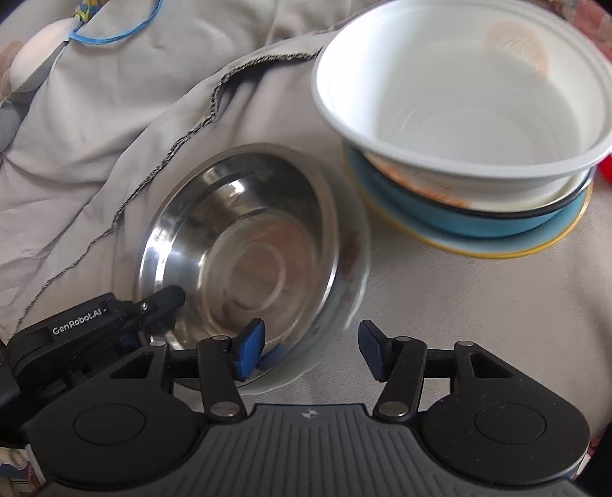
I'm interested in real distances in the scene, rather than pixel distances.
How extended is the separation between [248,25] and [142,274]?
396 millimetres

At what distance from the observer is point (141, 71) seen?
0.33 metres

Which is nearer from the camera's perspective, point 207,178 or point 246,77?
point 207,178

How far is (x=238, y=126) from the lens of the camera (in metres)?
0.31

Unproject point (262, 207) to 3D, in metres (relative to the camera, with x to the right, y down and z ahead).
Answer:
(-0.032, -0.034, 0.189)

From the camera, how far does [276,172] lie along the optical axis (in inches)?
6.81

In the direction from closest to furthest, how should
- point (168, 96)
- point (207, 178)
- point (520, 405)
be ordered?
point (520, 405) < point (207, 178) < point (168, 96)

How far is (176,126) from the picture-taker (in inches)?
14.97

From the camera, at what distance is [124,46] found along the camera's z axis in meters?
0.28

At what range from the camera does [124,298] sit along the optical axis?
0.31m

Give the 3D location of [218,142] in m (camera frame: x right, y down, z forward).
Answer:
(-0.113, -0.142, 0.319)

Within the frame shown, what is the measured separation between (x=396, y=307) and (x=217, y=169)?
0.507 feet

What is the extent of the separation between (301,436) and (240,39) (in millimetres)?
491

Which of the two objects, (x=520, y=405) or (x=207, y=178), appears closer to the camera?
(x=520, y=405)

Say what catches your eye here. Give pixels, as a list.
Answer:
- shiny round steel bowl [245,245]
- yellow-rimmed plate [497,249]
- shallow plate [350,268]
- smooth white plastic bowl [463,96]
- blue bowl [459,222]

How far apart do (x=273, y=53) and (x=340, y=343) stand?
36.3 cm

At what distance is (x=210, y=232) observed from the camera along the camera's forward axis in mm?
199

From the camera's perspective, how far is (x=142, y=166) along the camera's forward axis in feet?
1.29
